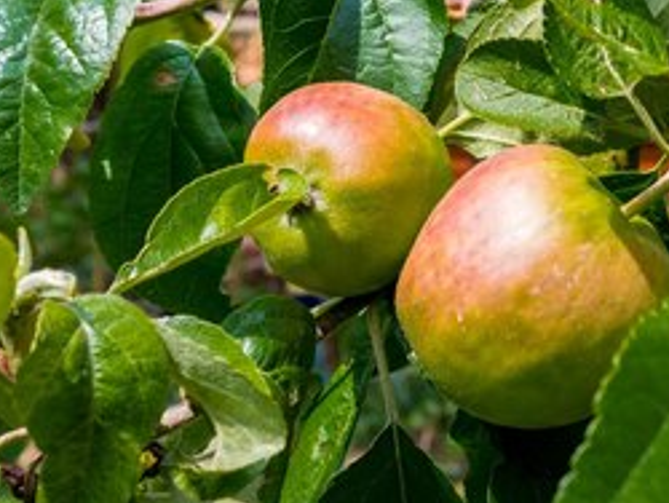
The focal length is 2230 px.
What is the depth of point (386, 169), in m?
0.58
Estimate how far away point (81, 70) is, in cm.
60.9
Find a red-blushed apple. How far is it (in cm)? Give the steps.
Pixel: (528, 287)
Endpoints: (472, 413), (584, 167)
Span in the image = √((584 − 472)² + (413 − 167)²) = 270 px
Physical span ≈ 6.4 cm
Distance from the camera = focal length × physical span ÷ span in the image = 2230 × 6.4 ÷ 270 = 52.9 cm
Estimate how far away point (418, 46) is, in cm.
63.9
